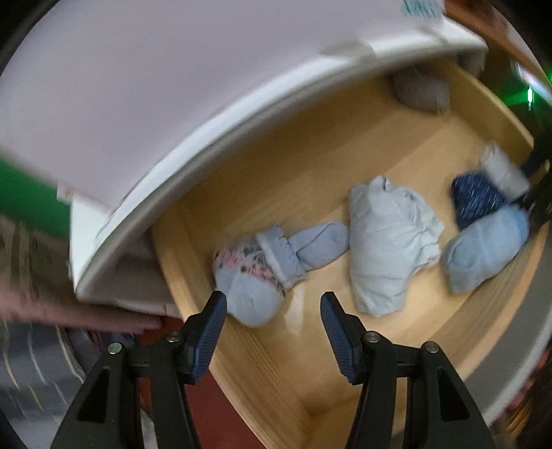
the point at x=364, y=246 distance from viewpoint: 15.2 centimeters
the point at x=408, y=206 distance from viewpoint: 14.8 centimeters
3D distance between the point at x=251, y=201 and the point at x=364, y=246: 12.9 centimeters
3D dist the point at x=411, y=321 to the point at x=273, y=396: 13.7 centimeters
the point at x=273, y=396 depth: 13.7 centimeters
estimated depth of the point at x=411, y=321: 15.3 centimeters
